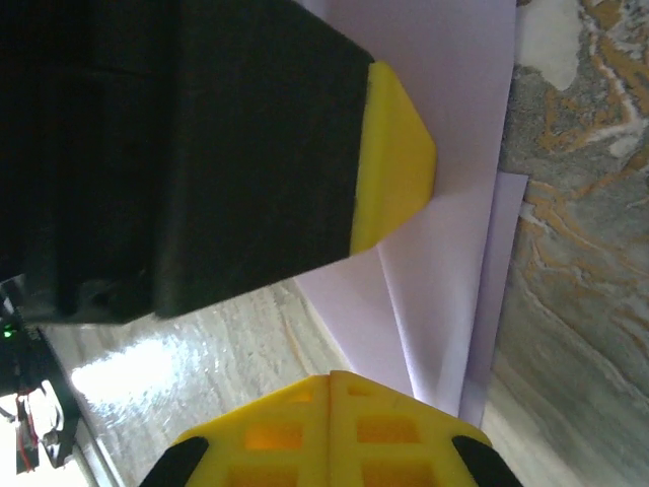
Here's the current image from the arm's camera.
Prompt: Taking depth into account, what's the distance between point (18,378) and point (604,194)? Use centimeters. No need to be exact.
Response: 41 cm

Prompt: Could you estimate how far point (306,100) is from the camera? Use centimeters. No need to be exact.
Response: 6 cm

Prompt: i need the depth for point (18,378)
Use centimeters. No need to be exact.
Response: 32 cm

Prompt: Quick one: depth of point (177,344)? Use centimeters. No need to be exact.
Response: 19 cm

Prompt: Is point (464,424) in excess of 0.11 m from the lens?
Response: No

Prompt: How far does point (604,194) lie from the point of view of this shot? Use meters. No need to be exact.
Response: 0.08 m

